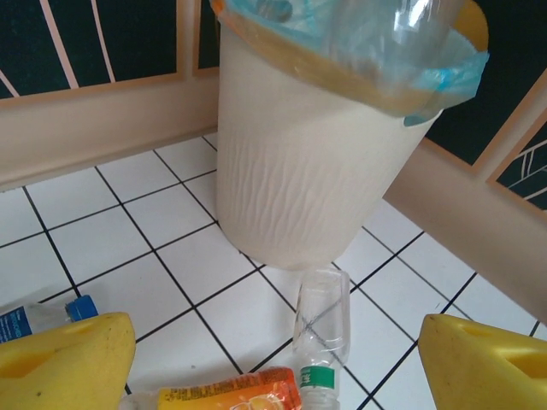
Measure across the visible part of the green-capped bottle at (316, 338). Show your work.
Real span ≈ 6.1 cm
Edge pixels: (293, 338), (349, 338)
Span in the image = 349 − 293 = 56 px
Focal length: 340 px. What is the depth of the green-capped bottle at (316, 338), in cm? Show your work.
Distance from the camera = focal length × real span ÷ span in the image = 340 × 6.1 ÷ 56 = 37.0 cm
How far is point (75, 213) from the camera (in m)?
0.468
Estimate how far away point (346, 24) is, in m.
0.451
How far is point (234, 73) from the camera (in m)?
0.313
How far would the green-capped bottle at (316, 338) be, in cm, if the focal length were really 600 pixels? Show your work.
Distance from the camera = focal length × real span ÷ span in the image = 600 × 6.1 ÷ 56 = 65.4 cm
